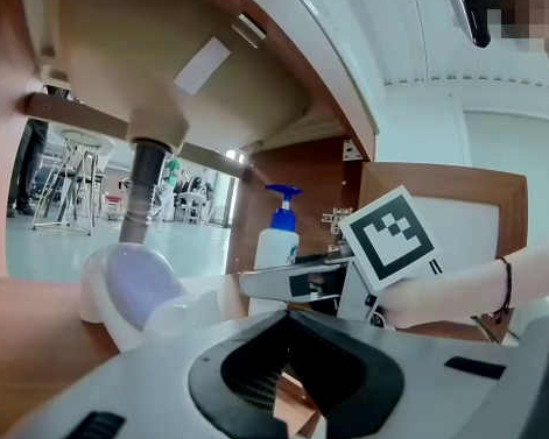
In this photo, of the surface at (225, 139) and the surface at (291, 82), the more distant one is the surface at (225, 139).
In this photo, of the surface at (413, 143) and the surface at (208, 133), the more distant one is the surface at (413, 143).
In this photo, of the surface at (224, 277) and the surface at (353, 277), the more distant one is the surface at (224, 277).
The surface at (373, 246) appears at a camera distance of 12.4 centimeters.
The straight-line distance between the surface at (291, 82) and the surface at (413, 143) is 250.1 centimeters.
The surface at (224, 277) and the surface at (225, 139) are 25.3 centimeters apart.
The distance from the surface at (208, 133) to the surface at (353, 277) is 26.4 centimeters.
